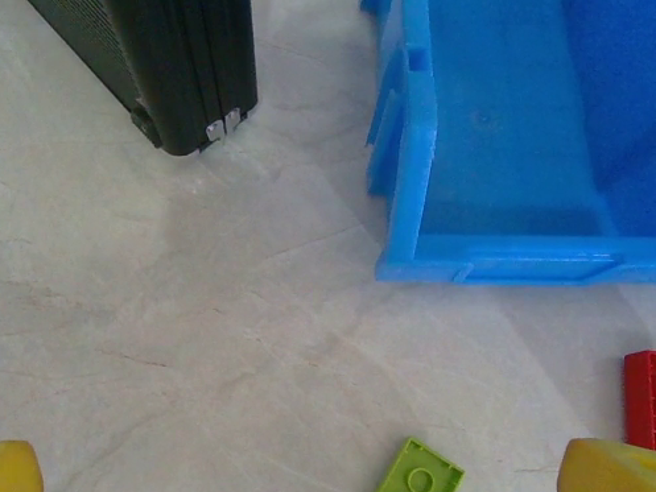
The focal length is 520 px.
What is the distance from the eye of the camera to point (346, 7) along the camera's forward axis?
360 millimetres

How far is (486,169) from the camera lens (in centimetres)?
32.3

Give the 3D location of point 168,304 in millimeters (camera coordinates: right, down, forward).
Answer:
(-88, 32, 280)

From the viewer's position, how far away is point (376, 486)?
256mm

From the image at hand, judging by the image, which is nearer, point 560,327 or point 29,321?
point 29,321

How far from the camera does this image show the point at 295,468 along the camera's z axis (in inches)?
10.07

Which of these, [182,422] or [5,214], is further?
[5,214]

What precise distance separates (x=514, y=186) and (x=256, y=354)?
182mm

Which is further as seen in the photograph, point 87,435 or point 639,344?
point 639,344

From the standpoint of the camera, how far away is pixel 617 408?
281 millimetres

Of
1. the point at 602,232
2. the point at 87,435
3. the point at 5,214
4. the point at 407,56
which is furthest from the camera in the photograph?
the point at 602,232

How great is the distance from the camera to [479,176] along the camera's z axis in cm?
32.1

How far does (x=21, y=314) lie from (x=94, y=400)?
0.210 feet

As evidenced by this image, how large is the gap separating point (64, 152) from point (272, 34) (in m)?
0.15

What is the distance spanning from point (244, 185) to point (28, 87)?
15.4cm

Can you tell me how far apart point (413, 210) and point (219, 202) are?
12.8 centimetres

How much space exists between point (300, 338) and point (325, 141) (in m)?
0.12

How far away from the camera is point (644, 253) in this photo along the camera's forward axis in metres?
0.25

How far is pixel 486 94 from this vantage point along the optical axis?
34.2 cm

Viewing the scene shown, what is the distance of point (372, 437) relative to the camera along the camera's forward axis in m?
0.27

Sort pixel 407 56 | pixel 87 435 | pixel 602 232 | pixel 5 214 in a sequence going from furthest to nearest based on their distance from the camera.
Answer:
pixel 602 232
pixel 5 214
pixel 87 435
pixel 407 56

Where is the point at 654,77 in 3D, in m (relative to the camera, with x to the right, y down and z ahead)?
(0.166, -0.086, 0.279)

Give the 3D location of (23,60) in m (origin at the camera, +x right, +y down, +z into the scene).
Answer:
(-0.197, -0.120, 0.326)
